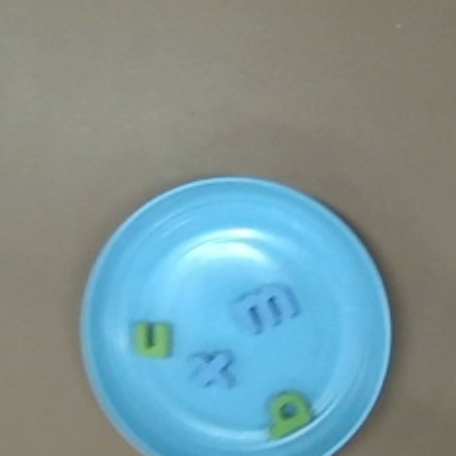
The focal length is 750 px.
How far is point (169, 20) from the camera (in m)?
0.50
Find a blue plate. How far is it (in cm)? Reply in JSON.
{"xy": [238, 317], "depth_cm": 49.3}
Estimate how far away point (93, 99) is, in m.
0.51
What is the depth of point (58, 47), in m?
0.51
